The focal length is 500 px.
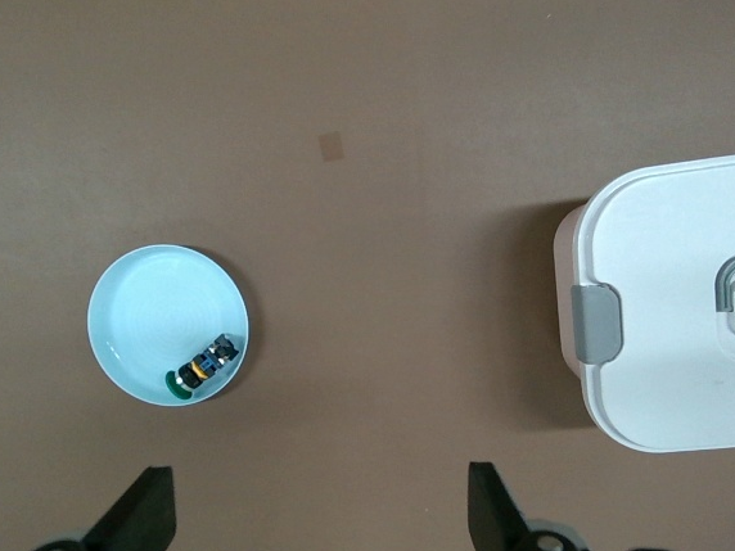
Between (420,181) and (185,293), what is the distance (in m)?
0.293

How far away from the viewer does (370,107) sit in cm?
53.9

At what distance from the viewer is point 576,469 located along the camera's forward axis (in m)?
0.571

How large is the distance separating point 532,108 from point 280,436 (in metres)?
0.461

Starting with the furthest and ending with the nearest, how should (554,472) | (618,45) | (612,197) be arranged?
(554,472) > (618,45) > (612,197)

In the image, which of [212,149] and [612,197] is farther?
[212,149]

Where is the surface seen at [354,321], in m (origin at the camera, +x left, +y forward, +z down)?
(0.016, 0.563, 0.052)

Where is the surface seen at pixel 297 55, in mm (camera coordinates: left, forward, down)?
(76, 536, -236)

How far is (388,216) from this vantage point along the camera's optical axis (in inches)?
21.65

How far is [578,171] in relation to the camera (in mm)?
539

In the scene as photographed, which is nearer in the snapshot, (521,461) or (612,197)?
(612,197)

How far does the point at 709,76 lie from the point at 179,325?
632 millimetres

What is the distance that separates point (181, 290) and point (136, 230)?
8.6cm

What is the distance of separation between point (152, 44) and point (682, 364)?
0.606 m

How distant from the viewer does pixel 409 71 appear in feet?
1.754

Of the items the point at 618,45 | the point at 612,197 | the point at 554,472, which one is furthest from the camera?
the point at 554,472

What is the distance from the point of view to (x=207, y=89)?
54.3 centimetres

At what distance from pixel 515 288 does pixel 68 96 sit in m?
0.542

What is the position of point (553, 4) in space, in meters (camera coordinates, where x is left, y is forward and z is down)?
(-0.193, 0.524, -0.282)

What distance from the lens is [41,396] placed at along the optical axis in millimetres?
584

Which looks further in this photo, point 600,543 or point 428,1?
point 600,543

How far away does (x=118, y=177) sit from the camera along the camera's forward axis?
0.556 meters

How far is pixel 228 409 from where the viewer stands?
0.577m
